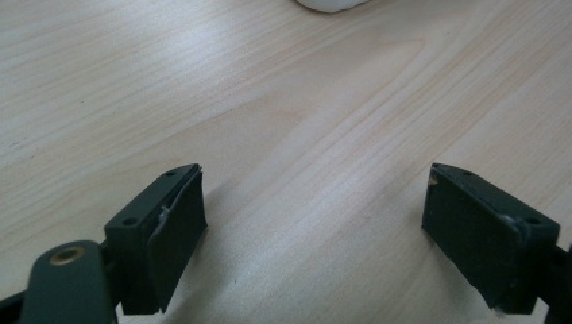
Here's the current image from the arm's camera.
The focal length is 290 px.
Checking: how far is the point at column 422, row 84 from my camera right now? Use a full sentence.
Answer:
The camera is separated from the point at column 422, row 84 by 13.7 centimeters.
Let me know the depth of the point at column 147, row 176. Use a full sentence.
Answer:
Looking through the camera, the point at column 147, row 176 is about 11.4 centimeters away.
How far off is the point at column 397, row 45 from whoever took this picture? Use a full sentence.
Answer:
The point at column 397, row 45 has a depth from the camera of 14.9 centimeters.
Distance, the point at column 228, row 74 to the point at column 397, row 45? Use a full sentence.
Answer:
distance from the point at column 228, row 74 to the point at column 397, row 45 is roughly 8.6 centimeters
